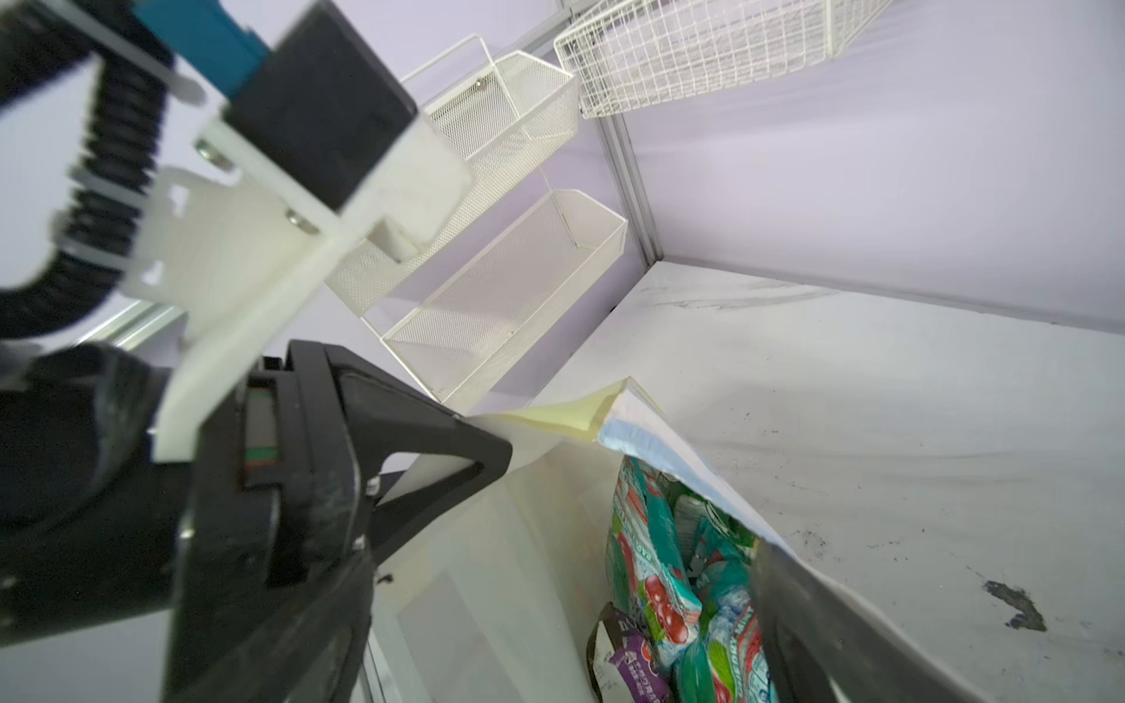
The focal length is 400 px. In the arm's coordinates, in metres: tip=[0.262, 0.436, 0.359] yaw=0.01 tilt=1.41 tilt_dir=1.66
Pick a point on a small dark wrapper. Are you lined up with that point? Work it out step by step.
Small dark wrapper: at (627, 661)
Where the gripper would land if lowered straight down: below the picture
Offset right in the picture ≈ -0.042 m
Offset up in the picture ≈ 0.035 m
Picture right, in the arm's axes = (cos(yaw), sin(yaw)) = (cos(0.01), sin(0.01)) = (1.000, 0.010)
Picture up, in the arm's axes = (-sin(yaw), cos(yaw)) = (-0.010, 1.000)
Move = offset right × picture right + offset up × picture up = -0.042 × (1.000, 0.010) + 0.035 × (-0.010, 1.000) = (-0.042, 0.035) m
Target = tip + move = (0.262, 0.436) + (-0.042, 0.035) = (0.220, 0.471) m
Distance to move = √((-0.042)² + 0.035²) = 0.055 m
Lined up (within 0.02 m)? 0.055 ≥ 0.02, so no
